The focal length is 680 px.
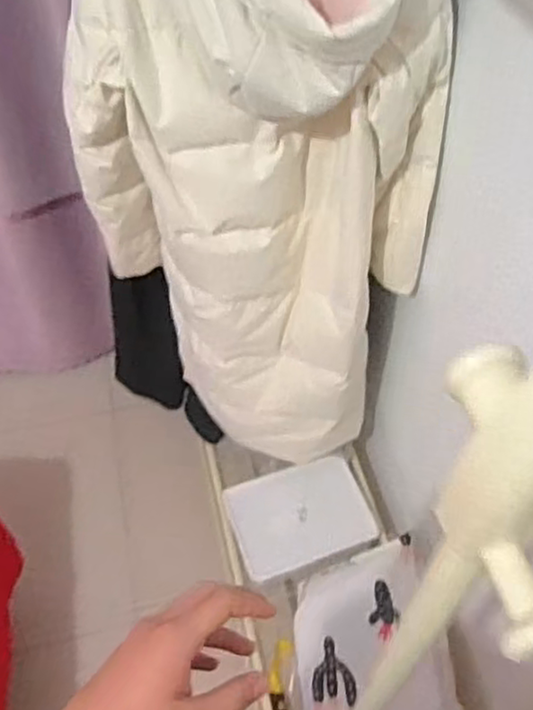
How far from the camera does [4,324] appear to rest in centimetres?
199.5

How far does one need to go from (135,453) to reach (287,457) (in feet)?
1.950

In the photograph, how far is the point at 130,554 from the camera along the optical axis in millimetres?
1839

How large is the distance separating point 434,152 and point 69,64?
1.809ft

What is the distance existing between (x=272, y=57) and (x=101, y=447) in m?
1.320

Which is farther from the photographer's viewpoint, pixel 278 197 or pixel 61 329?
pixel 61 329

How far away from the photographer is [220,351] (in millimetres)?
1286

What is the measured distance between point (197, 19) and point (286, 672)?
1.191 metres

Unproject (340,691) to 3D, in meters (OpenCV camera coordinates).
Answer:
(0.140, 0.625, 1.288)

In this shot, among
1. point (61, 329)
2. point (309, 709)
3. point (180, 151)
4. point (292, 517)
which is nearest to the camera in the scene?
point (180, 151)

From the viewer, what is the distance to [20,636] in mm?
1755

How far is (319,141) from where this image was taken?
3.447 feet

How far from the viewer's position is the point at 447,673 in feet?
4.046

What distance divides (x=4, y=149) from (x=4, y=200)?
0.137 m

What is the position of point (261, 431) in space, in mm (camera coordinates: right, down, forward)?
(-9, 157, 1418)

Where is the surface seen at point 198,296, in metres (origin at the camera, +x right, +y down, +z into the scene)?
(-0.118, -0.105, 1.186)

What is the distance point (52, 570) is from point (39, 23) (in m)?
1.285

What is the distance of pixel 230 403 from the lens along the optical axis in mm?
1375

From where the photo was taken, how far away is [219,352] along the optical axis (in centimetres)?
129.2

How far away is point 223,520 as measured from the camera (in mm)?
1581

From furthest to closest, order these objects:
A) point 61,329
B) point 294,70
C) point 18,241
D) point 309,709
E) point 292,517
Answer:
point 61,329 → point 18,241 → point 292,517 → point 309,709 → point 294,70

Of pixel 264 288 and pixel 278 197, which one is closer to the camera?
pixel 278 197
